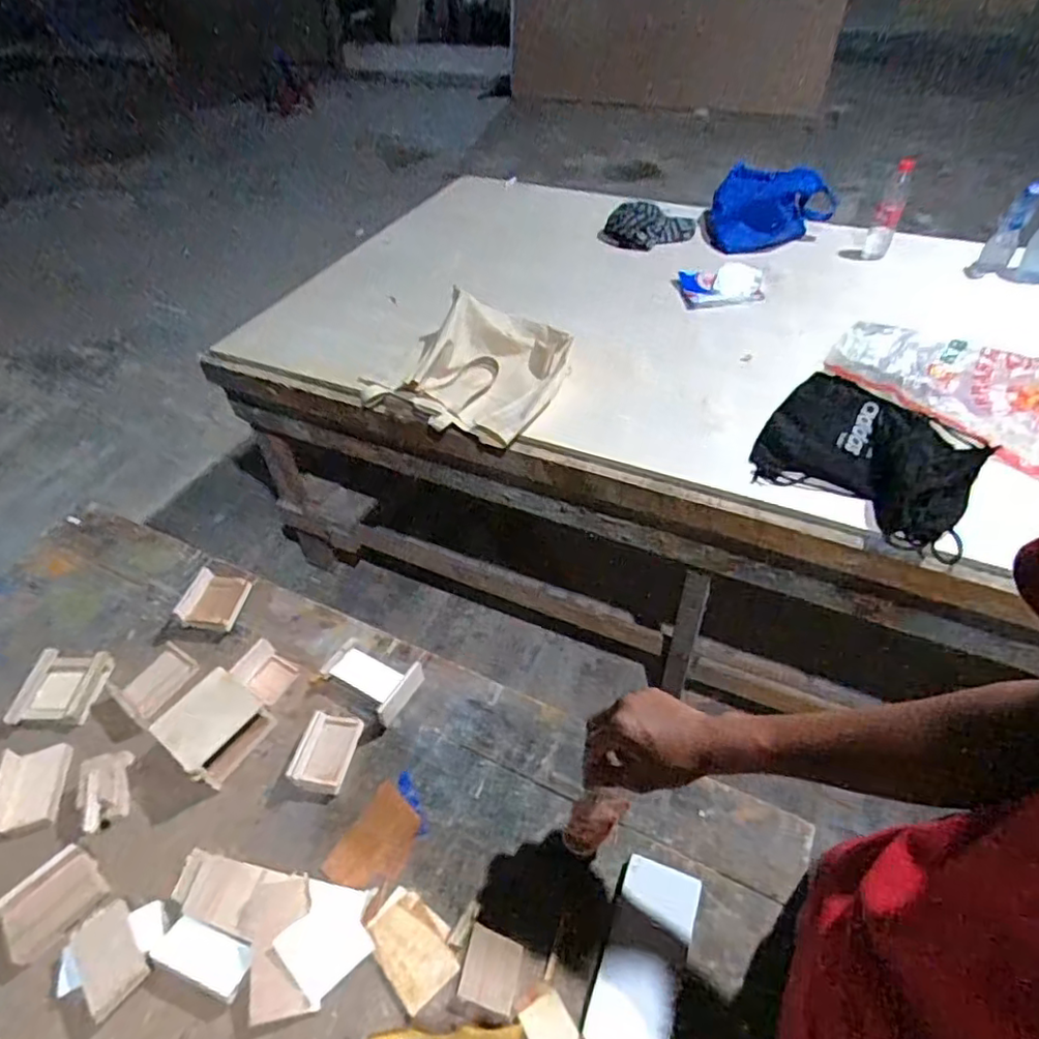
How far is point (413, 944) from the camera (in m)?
0.647
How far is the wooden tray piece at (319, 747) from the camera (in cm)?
78.0
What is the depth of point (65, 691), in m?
0.867
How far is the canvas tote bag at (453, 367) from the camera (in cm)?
132.4
